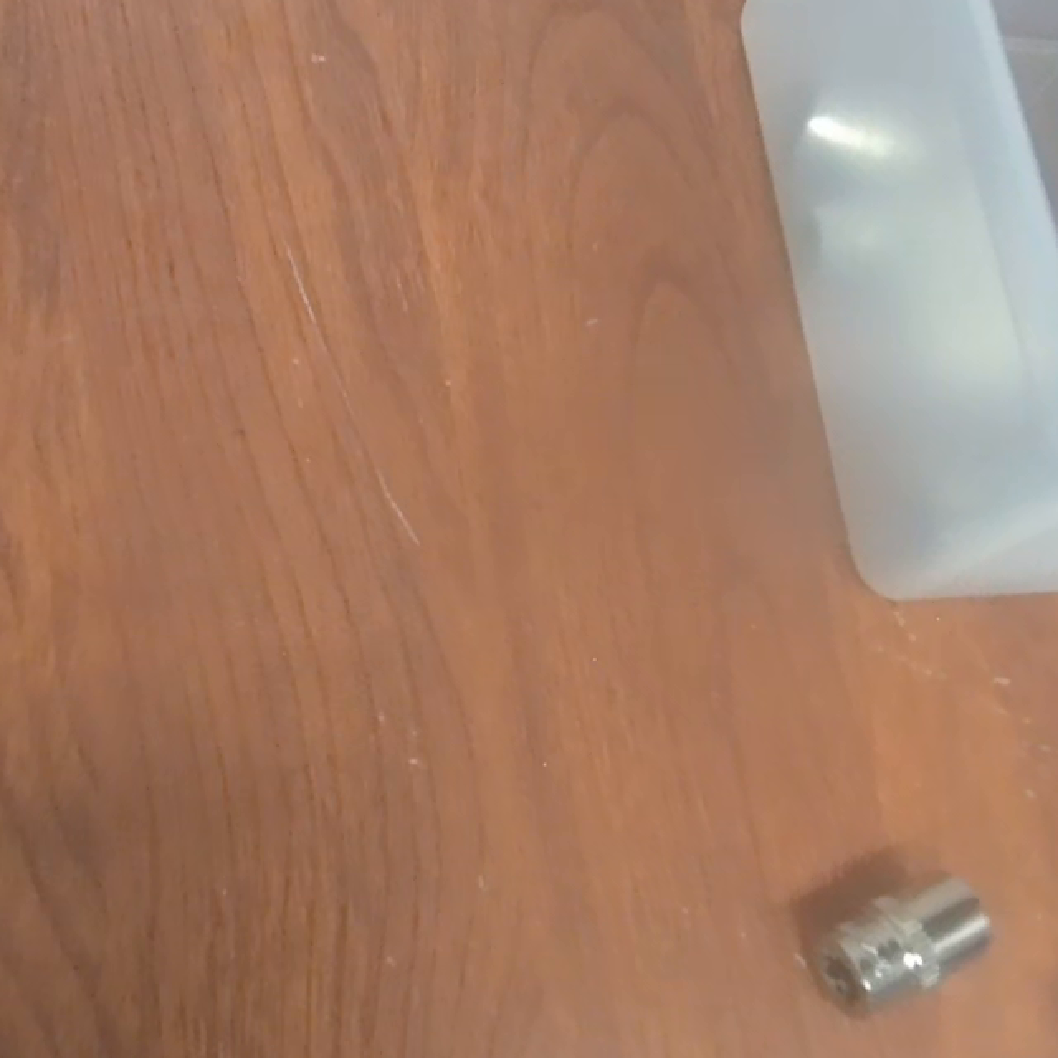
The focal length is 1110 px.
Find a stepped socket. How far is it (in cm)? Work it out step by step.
Pixel: (893, 956)
Opposite edges: (817, 974), (987, 914)
Span in the image = √((987 − 817)² + (974 − 914)²) = 180 px
Actual span ≈ 2.9 cm
Depth = focal length × actual span ÷ span in the image = 1110 × 2.9 ÷ 180 = 17.9 cm
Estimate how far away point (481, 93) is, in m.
0.226
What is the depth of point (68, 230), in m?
0.197
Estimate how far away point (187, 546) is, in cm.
18.6
